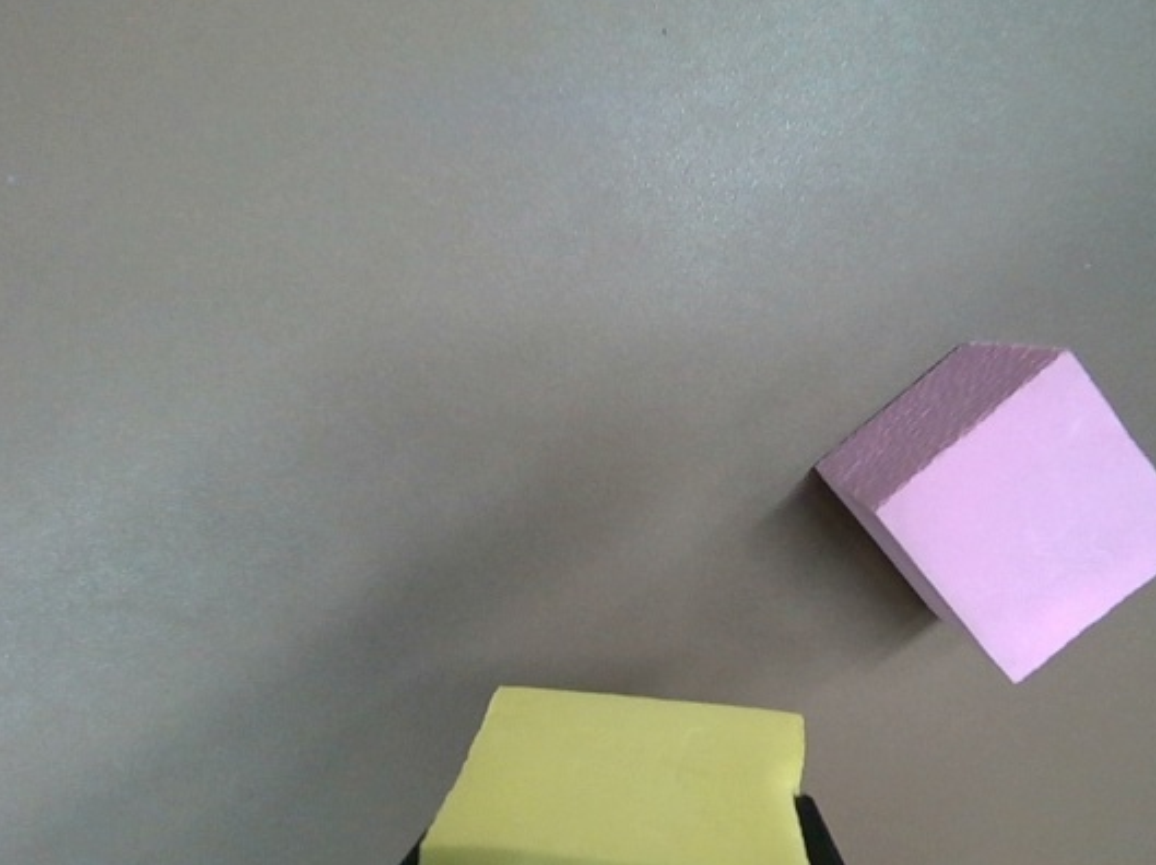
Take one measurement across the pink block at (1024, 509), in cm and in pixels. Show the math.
Real size ≈ 8.0 cm
Edges: (919, 382), (1108, 610)
Size in pixels = √((1108 - 919)² + (610 - 382)²) = 296 px
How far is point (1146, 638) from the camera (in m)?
0.282
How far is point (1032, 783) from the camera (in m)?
0.293
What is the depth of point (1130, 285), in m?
0.251
